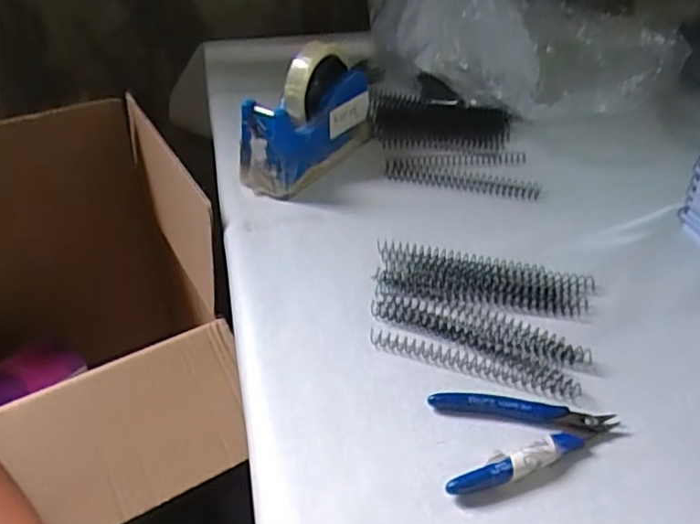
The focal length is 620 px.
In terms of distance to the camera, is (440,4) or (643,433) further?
(440,4)

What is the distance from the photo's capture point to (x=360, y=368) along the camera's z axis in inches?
17.38

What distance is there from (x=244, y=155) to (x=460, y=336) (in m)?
0.288

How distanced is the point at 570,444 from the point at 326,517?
0.160 meters

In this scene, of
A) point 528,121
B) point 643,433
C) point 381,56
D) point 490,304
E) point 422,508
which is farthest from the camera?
point 381,56

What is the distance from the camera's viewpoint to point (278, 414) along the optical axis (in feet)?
1.337

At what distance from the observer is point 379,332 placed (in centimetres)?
46.7

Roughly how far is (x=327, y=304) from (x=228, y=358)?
199 mm

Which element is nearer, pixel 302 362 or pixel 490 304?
pixel 302 362

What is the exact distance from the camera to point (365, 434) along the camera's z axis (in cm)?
39.6

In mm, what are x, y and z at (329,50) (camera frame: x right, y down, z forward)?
(-20, -210, 609)

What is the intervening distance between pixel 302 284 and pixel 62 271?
1.510 feet

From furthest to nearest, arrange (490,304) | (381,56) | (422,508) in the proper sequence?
(381,56)
(490,304)
(422,508)

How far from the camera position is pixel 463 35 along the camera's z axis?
680 millimetres

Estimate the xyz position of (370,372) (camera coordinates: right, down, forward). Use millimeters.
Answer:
(15, 79, 440)

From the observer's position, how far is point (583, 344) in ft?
1.513

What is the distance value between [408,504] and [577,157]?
0.431 meters

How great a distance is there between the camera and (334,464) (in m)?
0.380

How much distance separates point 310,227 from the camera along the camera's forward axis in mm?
575

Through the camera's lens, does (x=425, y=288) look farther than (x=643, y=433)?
Yes

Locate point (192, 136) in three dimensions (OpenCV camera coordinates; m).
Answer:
(-0.285, -0.226, 1.113)

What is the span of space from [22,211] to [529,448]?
67.9cm

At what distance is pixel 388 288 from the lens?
0.502 m
